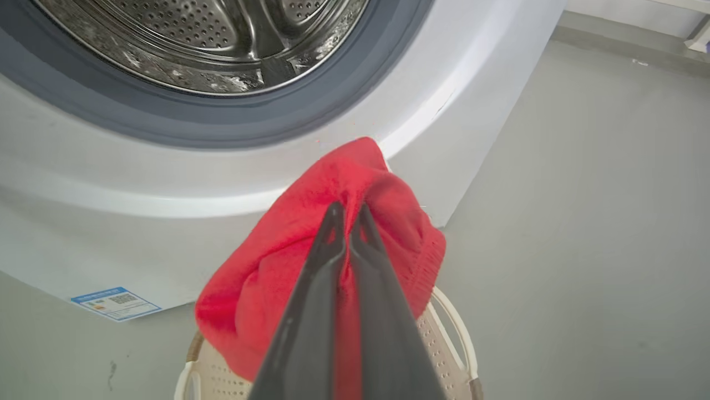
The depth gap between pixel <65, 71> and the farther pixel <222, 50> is 36.8 cm.
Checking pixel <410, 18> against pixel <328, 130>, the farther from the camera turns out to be pixel <328, 130>.
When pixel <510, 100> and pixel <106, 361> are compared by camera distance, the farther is pixel <106, 361>.
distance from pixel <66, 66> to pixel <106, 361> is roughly 46.7 cm
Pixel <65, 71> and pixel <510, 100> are 42.0 cm apart.
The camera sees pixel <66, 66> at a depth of 19.6 cm.
